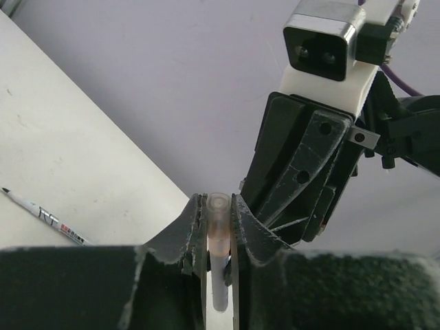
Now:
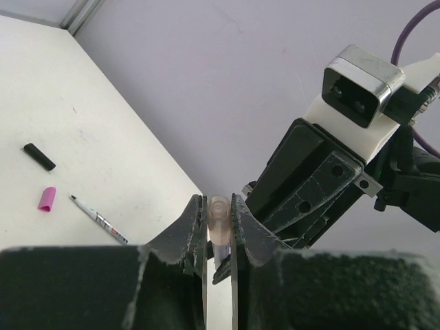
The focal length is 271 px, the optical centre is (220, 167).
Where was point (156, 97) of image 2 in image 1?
[115, 83]
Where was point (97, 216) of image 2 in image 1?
[40, 212]
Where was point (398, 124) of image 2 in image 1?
moved
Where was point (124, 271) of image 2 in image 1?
on the gripper
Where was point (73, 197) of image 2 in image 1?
[6, 190]
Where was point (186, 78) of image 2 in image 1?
[147, 57]
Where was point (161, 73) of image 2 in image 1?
[119, 55]
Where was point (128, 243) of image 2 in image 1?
[85, 241]
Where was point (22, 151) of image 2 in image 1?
out of view
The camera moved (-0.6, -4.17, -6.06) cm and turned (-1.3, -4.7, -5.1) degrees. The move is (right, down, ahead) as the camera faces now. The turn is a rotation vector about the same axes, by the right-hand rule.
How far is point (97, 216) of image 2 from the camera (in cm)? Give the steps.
Match in image 1: (40, 212)
Lens distortion: small
With the camera's turn undone = (40, 212) rotated by (1.3, 4.7, 5.1) degrees = (68, 189)
Parallax in x = 68 - 97 = -29 px
Pixels from centre = 68 - 220 = -152 px
Depth = (focal length · move right - pixels from centre · move ahead) / parallax = (271 · (-0.6) - (-152) · (-6.06)) / (-29) = (-162.6 - 921.12) / (-29) = -1083.72 / (-29) = 37.4 cm
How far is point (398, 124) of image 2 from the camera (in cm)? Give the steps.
Match in image 1: it moved, so can't triangulate
Depth ≈ 17.7 cm
